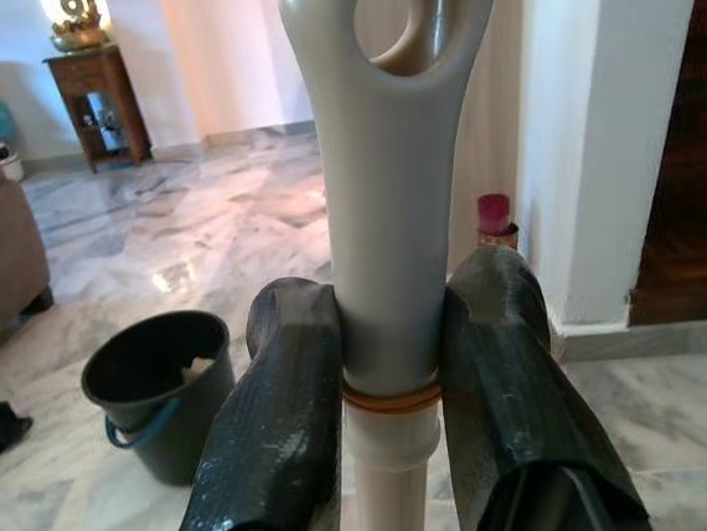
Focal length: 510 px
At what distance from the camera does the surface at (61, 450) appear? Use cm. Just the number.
114.3
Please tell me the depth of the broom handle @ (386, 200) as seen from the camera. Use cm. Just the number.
7.5
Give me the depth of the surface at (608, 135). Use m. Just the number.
0.909
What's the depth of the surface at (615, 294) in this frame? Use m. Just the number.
1.076
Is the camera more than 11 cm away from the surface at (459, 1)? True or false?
False.
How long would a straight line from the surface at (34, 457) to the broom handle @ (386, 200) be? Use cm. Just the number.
136.2
